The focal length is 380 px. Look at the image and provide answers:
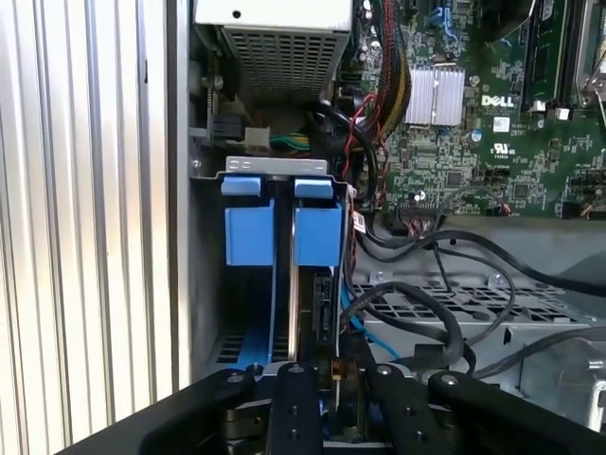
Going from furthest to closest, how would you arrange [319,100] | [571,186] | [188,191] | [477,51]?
1. [571,186]
2. [477,51]
3. [319,100]
4. [188,191]

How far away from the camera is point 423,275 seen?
32.6 cm

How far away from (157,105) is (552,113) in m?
0.312

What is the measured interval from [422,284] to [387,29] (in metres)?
0.194

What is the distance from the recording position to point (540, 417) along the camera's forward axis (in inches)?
3.25

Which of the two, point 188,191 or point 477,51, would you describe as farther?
point 477,51

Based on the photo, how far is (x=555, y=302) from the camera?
0.280m

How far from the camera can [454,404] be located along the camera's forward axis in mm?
94

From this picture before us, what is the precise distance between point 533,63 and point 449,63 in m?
0.065

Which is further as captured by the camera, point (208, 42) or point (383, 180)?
point (383, 180)

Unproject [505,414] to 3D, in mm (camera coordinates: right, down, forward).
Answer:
(46, 41, 84)

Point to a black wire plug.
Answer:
(324, 305)

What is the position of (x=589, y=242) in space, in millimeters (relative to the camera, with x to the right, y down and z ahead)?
(255, 9, 329)

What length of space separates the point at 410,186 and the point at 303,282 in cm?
16.5

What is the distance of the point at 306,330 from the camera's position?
0.587 ft

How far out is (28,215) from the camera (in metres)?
0.311

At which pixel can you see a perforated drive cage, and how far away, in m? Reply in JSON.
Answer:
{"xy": [453, 300], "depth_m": 0.278}

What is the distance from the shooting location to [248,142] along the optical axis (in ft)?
0.684

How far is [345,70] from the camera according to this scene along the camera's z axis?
0.287 meters
